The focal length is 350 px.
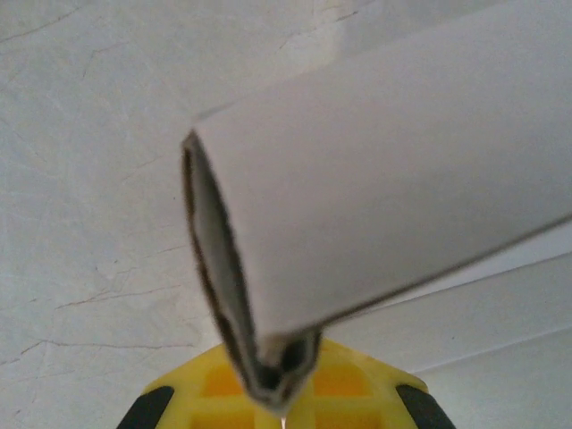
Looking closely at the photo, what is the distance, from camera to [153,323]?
0.142 metres

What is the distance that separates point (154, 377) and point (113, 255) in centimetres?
5.5

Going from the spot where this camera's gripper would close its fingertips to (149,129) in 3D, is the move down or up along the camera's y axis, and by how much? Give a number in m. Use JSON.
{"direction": "up", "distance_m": 0.067}

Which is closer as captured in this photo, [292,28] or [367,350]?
[292,28]

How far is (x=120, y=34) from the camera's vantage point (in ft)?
0.401

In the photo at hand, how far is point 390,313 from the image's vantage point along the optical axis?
15.6cm

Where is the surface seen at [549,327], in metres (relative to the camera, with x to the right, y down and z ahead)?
(0.126, 0.053, 0.163)

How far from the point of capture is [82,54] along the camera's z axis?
0.401 feet

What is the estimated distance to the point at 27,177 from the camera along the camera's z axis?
128mm

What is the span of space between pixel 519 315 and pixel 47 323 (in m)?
0.205

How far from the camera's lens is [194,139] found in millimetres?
130

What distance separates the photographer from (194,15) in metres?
0.123

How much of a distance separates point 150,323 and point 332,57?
127mm

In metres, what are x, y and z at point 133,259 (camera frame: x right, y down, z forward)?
(-0.058, 0.017, 0.137)

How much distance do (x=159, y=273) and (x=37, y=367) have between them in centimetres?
6.4

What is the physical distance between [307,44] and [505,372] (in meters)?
0.171

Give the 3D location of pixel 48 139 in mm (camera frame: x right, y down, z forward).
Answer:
(-84, -28, 126)

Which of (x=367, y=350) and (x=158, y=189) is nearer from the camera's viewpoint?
(x=158, y=189)

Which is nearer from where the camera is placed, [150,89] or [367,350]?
[150,89]

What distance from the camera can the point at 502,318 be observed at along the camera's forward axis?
161 mm

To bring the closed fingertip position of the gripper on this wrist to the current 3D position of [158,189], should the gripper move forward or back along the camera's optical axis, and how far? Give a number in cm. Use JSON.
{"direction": "forward", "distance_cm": 4.0}

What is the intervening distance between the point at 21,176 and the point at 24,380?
3.27 inches

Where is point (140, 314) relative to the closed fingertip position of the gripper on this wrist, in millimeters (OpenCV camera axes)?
(-57, 5, 48)

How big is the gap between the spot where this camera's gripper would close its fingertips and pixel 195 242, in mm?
62

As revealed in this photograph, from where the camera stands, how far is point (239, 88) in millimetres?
129
